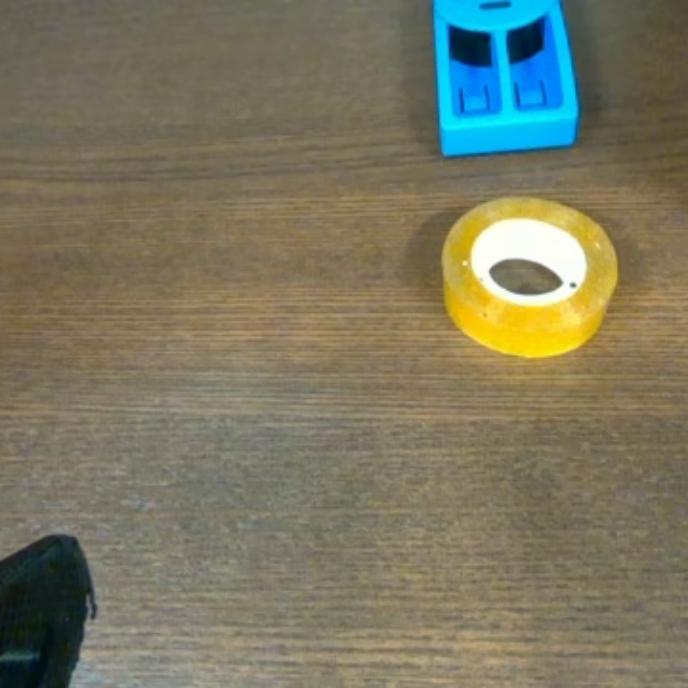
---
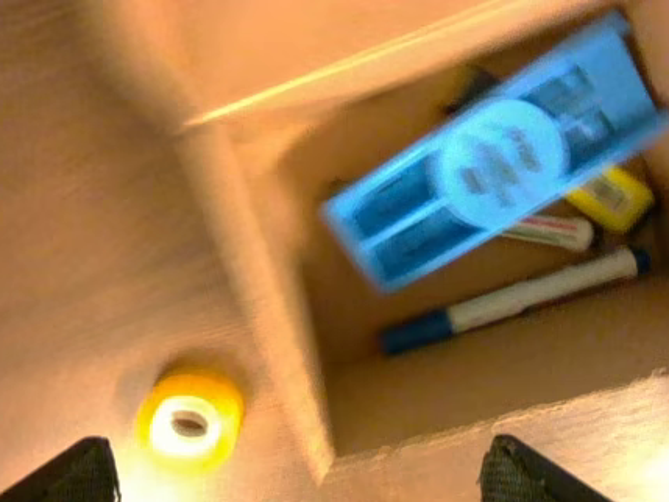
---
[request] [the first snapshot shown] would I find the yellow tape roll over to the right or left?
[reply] right
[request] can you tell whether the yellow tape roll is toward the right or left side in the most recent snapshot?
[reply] left
